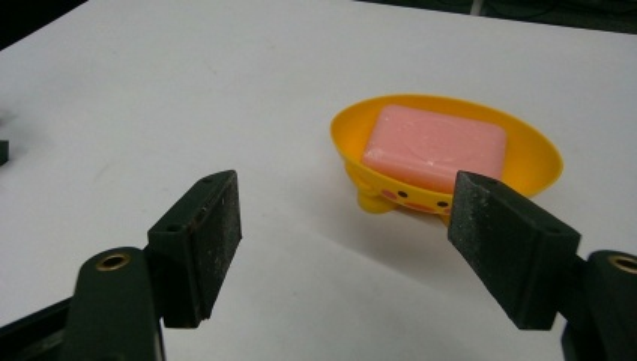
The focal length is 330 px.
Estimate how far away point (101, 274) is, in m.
0.06
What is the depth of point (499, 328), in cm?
17.8
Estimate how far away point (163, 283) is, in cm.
6.8
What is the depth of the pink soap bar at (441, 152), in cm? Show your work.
True span ≈ 7.4 cm
Edges: (369, 138), (502, 165)
Span in pixels = √((502 - 369)² + (165 - 138)²) = 136 px
Depth = focal length · true span / span in pixels = 330 · 7.4 / 136 = 18.0 cm
